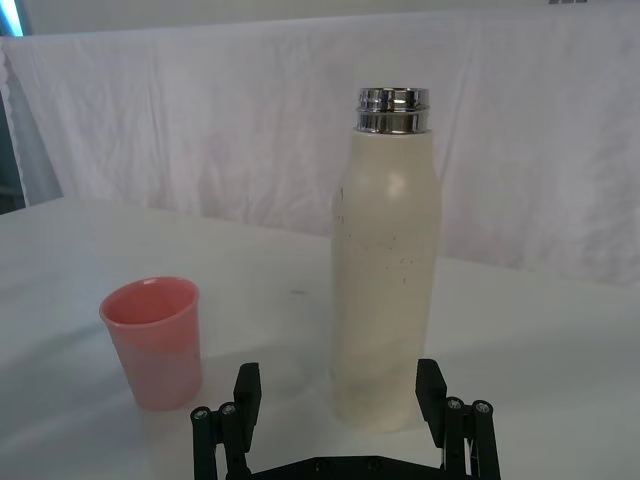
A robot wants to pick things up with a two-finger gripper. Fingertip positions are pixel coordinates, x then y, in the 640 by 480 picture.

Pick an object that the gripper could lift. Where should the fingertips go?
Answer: [[91, 348], [216, 317]]

